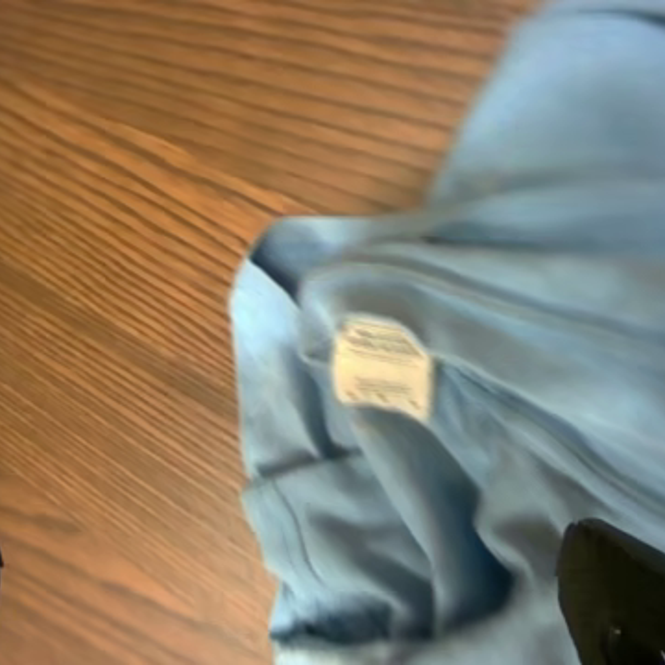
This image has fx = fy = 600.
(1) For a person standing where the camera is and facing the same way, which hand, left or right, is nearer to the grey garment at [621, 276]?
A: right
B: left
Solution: A: right
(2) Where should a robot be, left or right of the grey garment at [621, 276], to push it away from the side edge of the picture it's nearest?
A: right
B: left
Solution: A: right
